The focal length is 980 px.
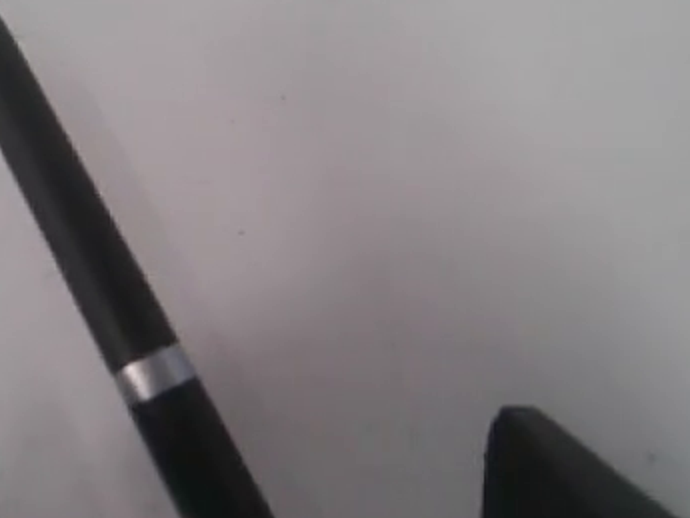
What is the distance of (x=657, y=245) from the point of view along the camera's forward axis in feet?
0.648

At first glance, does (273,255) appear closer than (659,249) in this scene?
Yes

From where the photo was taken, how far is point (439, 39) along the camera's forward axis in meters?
0.205

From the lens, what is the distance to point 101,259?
147mm

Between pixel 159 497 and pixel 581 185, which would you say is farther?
pixel 581 185

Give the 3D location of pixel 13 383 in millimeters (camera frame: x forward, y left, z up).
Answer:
(154, 53, -20)

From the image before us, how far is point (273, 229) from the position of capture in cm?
17.7

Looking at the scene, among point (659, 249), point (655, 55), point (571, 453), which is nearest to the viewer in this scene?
point (571, 453)

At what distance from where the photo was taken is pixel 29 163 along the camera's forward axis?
0.499 ft

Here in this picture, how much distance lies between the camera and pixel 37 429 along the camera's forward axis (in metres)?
0.152

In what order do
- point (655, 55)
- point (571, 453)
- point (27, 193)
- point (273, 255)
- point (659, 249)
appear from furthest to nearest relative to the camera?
point (655, 55), point (659, 249), point (273, 255), point (27, 193), point (571, 453)

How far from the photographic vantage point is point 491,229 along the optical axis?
18.9 centimetres

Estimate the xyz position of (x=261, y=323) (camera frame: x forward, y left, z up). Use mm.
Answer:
(169, 14, -11)

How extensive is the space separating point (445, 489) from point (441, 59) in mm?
87

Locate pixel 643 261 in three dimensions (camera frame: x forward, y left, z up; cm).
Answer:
(19.5, -5.6, 0.0)

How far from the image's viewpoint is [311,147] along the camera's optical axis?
0.612 feet

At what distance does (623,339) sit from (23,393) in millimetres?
107

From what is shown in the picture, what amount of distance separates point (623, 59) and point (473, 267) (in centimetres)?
6.4

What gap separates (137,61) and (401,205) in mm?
57

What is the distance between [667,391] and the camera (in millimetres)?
185

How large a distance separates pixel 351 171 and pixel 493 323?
38 mm

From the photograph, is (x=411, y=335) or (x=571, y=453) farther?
(x=411, y=335)

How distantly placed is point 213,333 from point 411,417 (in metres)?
0.036
